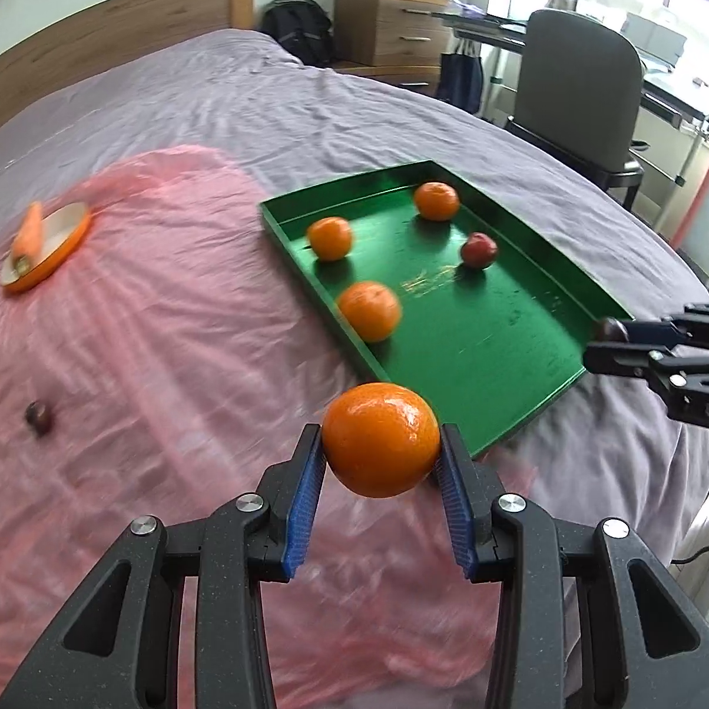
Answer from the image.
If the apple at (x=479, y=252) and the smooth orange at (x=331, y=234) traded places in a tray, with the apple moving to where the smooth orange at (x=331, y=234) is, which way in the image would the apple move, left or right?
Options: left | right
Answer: left
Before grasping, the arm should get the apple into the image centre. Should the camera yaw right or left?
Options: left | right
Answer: right
